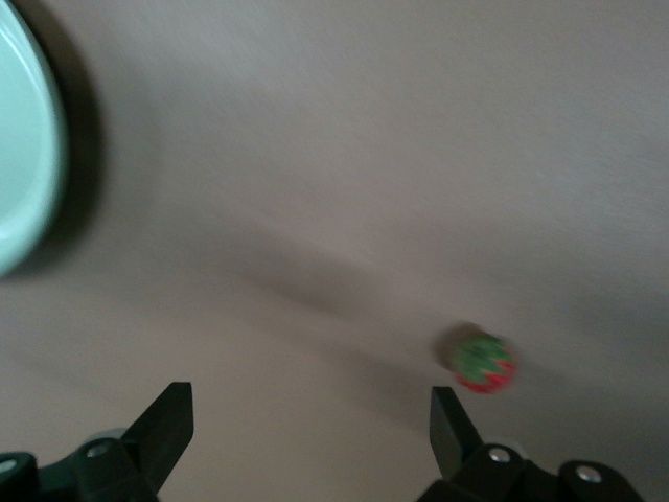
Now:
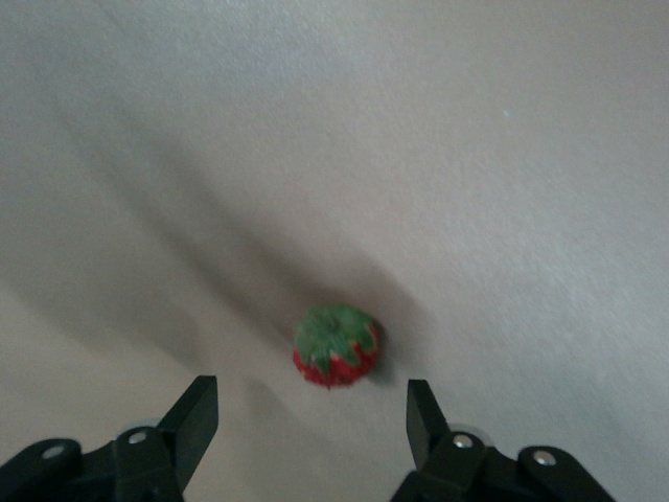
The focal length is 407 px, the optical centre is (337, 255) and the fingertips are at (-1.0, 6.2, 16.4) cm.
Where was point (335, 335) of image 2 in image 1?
[480, 358]
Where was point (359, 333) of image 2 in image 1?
[496, 351]
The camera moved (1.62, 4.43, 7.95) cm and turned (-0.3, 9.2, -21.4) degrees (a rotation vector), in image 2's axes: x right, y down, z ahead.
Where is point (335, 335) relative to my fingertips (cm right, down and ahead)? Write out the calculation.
In image 1: (480, 358)
Lens distortion: small
Corrected for the turn = (480, 358) rotated by (0.3, -9.2, 21.4) degrees = (367, 384)
Shift in y = 384 - 335 = 49 px
Pixels from centre = 384 - 255 = 129 px
Depth = (focal length * move down - pixels from centre * move ahead) / shift = (407 * 4.43 - 129 * 7.95) / 49 = (1803.01 - 1025.55) / 49 = 777.46 / 49 = 15.9 cm
Right of the camera = (x - centre x) * depth / focal length = (335 - 337) * 15.9 / 407 = -0.1 cm
Down from the camera = (y - centre y) * depth / focal length = (335 - 255) * 15.9 / 407 = 3.1 cm
Offset = (right, down, depth) - fingertips = (-0.1, 3.1, 15.9) - (-1.0, 6.2, 16.4) = (0.9, -3.1, -0.5) cm
Between the fingers? no
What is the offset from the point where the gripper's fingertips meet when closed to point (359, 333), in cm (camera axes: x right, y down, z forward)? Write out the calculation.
In image 1: (496, 351)
Lens distortion: small
Corrected for the turn = (496, 351) rotated by (0.3, -9.2, 21.4) degrees = (383, 383)
Shift in y = 383 - 333 = 50 px
Pixels from centre = 383 - 255 = 128 px
Depth = (focal length * move down - pixels from centre * move ahead) / shift = (407 * 4.43 - 128 * 7.95) / 50 = (1803.01 - 1017.6) / 50 = 785.41 / 50 = 15.7 cm
Right of the camera = (x - centre x) * depth / focal length = (359 - 337) * 15.7 / 407 = 0.8 cm
Down from the camera = (y - centre y) * depth / focal length = (333 - 255) * 15.7 / 407 = 3.0 cm
Offset = (right, down, depth) - fingertips = (0.8, 3.0, 15.7) - (-1.0, 6.2, 16.4) = (1.8, -3.2, -0.7) cm
Between the fingers? no
